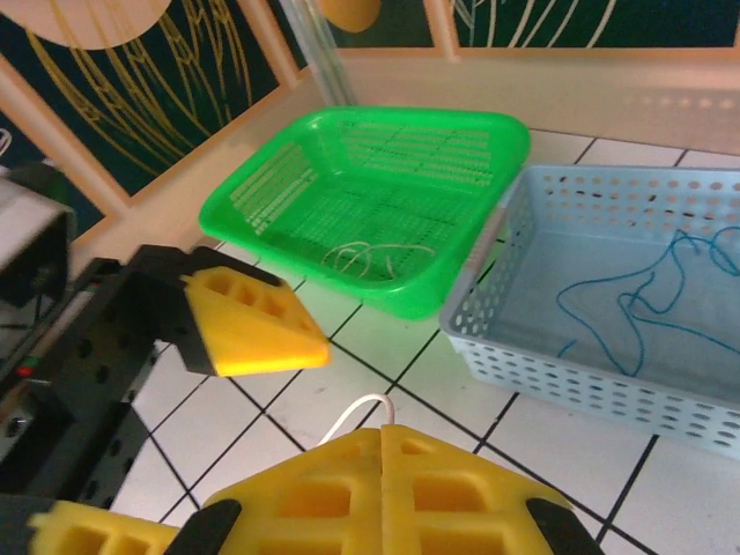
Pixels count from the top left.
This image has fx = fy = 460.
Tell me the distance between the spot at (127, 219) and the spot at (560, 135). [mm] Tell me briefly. Measured point to point, the spot at (127, 219) and the spot at (560, 135) are 623 millimetres apart.
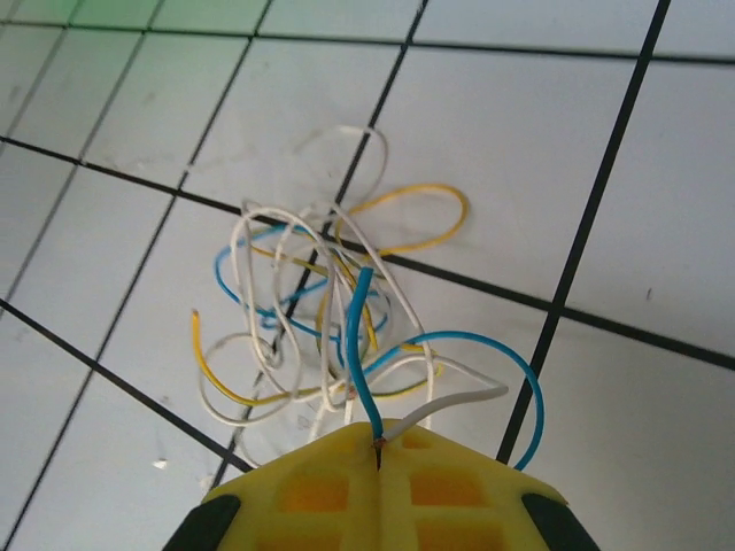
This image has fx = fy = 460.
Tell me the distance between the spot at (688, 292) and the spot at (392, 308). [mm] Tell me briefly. Measured point to point, the spot at (688, 292) and the spot at (392, 308) are 98 millimetres apart.
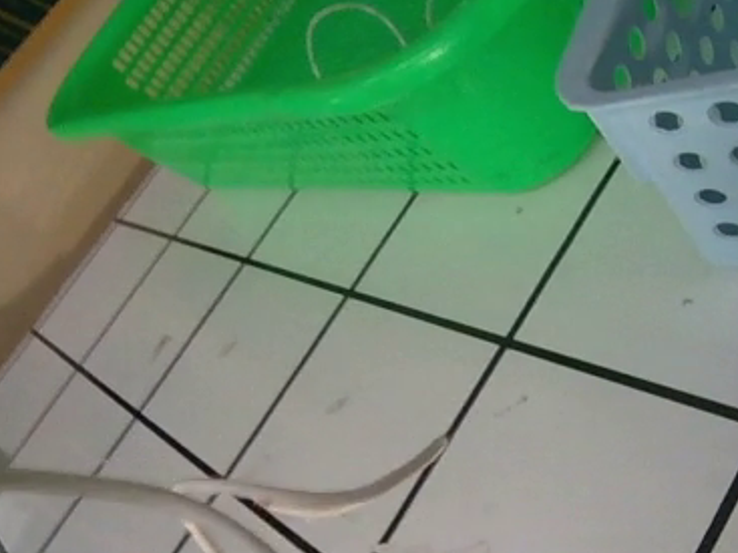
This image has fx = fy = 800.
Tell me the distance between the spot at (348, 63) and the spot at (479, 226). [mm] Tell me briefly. Measured point to point, the spot at (348, 63) and the spot at (479, 226) are 202 millimetres apart.
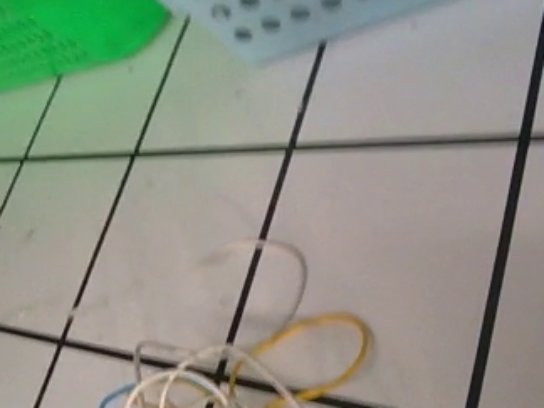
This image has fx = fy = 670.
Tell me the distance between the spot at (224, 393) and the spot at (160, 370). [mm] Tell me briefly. Measured point to point, the spot at (224, 393) and the spot at (160, 370) are 37 millimetres apart.
